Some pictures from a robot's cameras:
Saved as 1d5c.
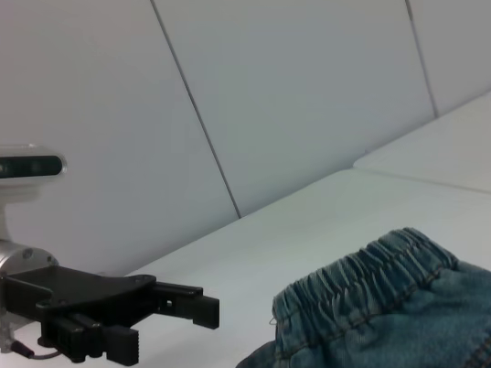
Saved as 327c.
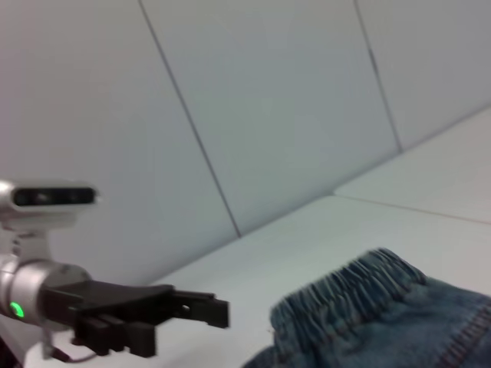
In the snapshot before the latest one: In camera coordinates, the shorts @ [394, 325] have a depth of 34.7 cm.
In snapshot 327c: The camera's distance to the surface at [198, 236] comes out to 84.1 cm.
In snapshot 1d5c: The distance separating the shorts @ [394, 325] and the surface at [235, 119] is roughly 53.7 cm.
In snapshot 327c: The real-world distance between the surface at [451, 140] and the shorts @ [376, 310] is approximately 65.5 cm.
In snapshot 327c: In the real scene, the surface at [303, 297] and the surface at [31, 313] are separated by 23.7 cm, point to point.
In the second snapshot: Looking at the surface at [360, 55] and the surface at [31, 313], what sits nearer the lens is the surface at [31, 313].
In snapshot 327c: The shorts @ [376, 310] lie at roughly 37.3 cm from the camera.
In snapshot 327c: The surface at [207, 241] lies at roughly 84.9 cm from the camera.
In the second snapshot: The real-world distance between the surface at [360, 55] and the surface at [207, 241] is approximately 46.5 cm.
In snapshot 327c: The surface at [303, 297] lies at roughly 38.8 cm from the camera.
